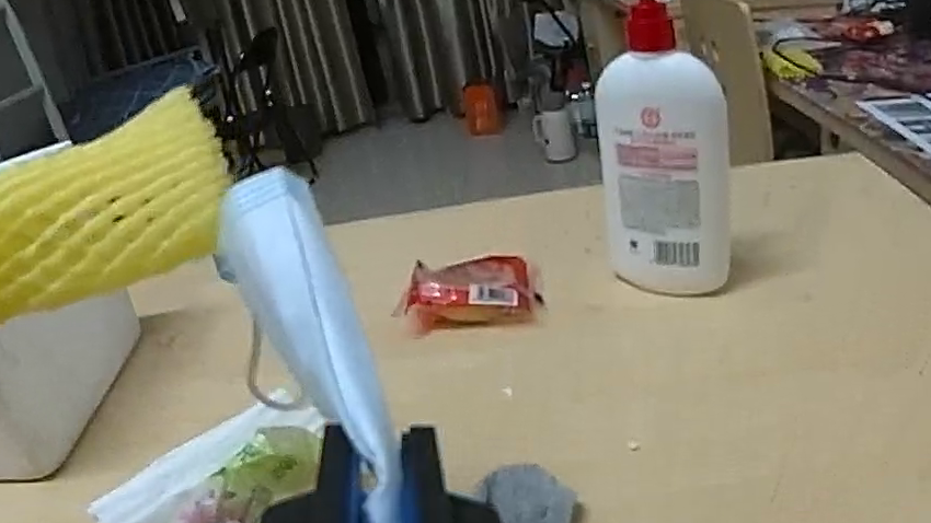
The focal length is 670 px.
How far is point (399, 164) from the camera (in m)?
3.119
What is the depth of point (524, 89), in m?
3.319
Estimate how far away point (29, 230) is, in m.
0.166
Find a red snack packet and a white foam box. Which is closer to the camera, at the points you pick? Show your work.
Red snack packet: pixel (487, 289), depth ≈ 39.9 cm
White foam box: pixel (1, 413), depth ≈ 32.9 cm
Comparison: 32.9 < 39.9
Closer: white foam box
